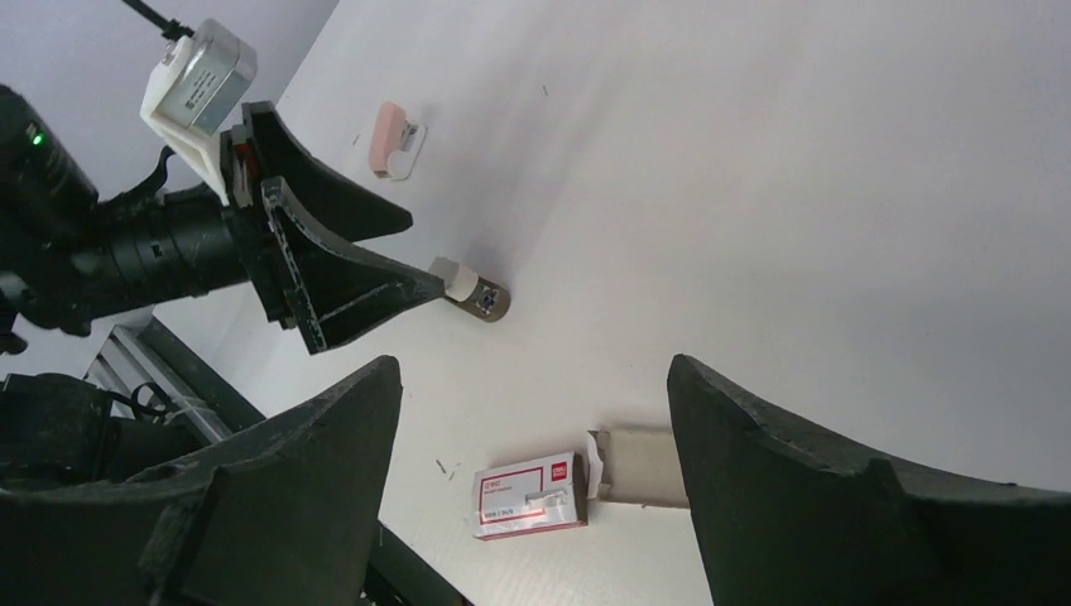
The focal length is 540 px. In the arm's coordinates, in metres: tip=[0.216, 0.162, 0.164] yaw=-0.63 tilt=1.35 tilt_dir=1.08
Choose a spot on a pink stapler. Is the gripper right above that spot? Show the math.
Pink stapler: at (399, 135)
Spot straight below the gripper: (702, 448)
Gap right in the image ≈ -0.231 m
Gap up in the image ≈ 0.295 m
Image right, in the arm's axes = (cos(yaw), sin(yaw)) = (cos(-0.63), sin(-0.63)) = (0.808, -0.589)
Image up, in the arm's axes = (-sin(yaw), cos(yaw)) = (0.589, 0.808)
Move = gap right × image right + gap up × image up = -0.231 × (0.808, -0.589) + 0.295 × (0.589, 0.808) = (-0.013, 0.374) m
Goal = tip + move = (0.216, 0.162) + (-0.013, 0.374) = (0.203, 0.536) m
Length of the move = √((-0.013)² + 0.374²) = 0.374 m
Lined up (within 0.02 m)? 0.374 ≥ 0.02, so no
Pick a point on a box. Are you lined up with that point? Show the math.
Box: at (529, 495)
Spot straight below the gripper: (702, 448)
Gap right in the image ≈ -0.094 m
Gap up in the image ≈ -0.019 m
Image right, in the arm's axes = (cos(yaw), sin(yaw)) = (cos(-0.63), sin(-0.63)) = (0.808, -0.589)
Image up, in the arm's axes = (-sin(yaw), cos(yaw)) = (0.589, 0.808)
Move = gap right × image right + gap up × image up = -0.094 × (0.808, -0.589) + (-0.019) × (0.589, 0.808) = (-0.087, 0.040) m
Goal = tip + move = (0.216, 0.162) + (-0.087, 0.040) = (0.129, 0.202) m
Length of the move = √((-0.087)² + 0.040²) = 0.096 m
Lined up (within 0.02 m)? 0.096 ≥ 0.02, so no
